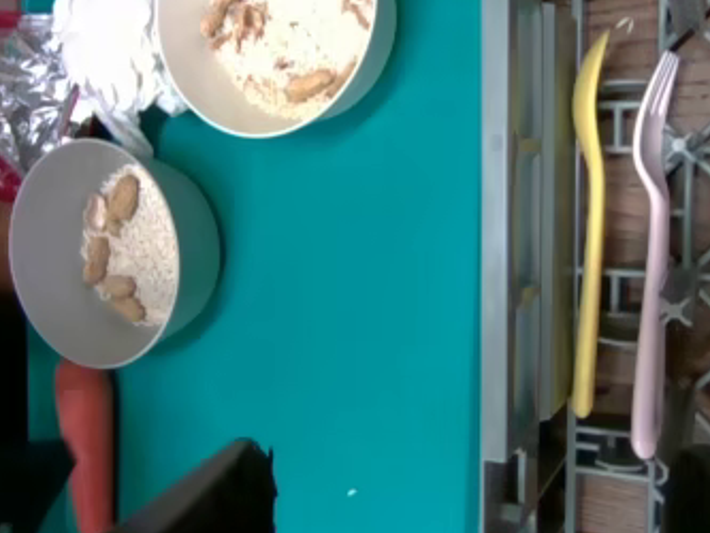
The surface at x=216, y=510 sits 3 inches from the camera.
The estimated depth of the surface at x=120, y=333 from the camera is 16 inches.
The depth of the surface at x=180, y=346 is 17 inches.
